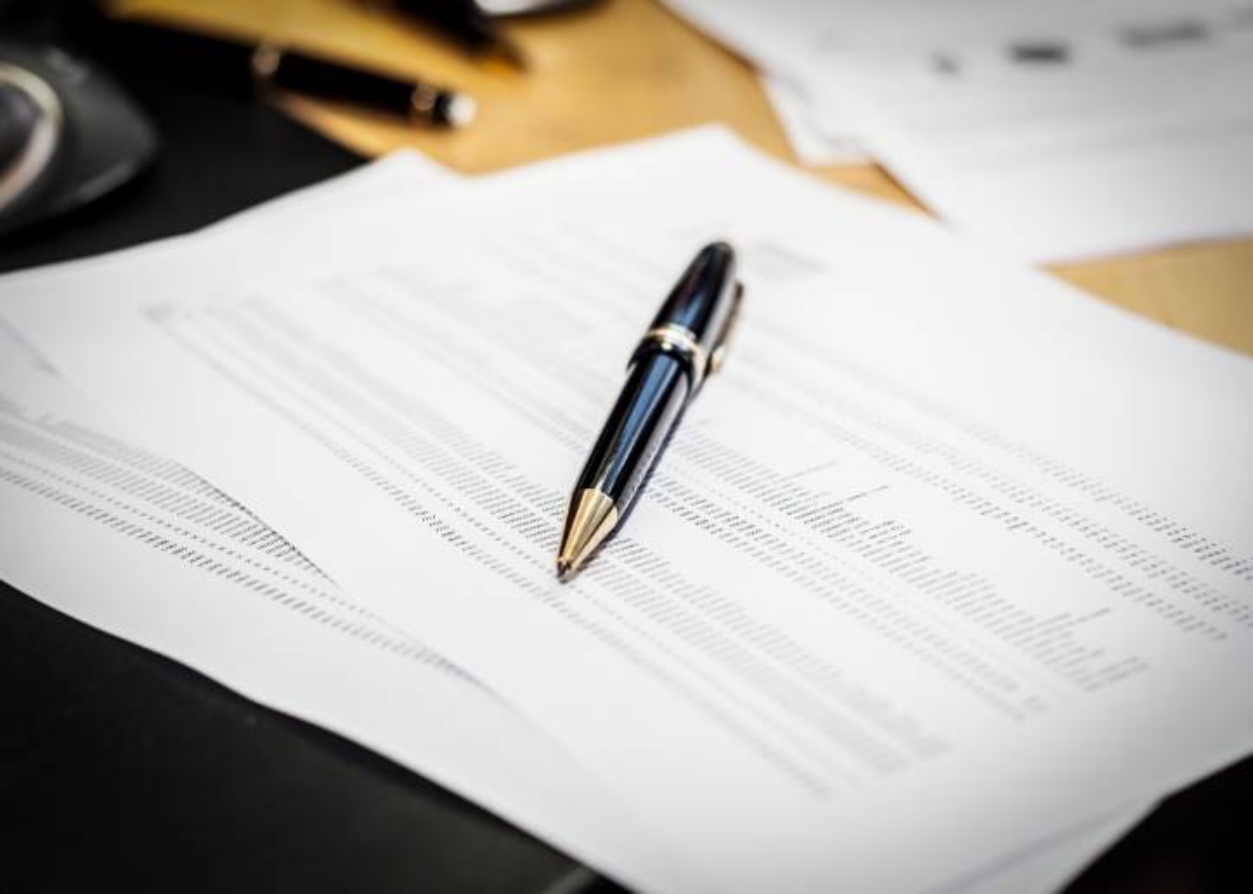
The distance from the blurred pen in background at (271, 71) to the glossy black pen body at (650, 402) is 23.6 cm.
Seen from the camera, the spot at pixel (999, 563) lies at a depth of 44.0 cm.
The camera sees the glossy black pen body at (650, 402) at a depth of 46.1 cm.
Judging by eye, the pen clip at (727, 331) is 51.6 cm from the camera.
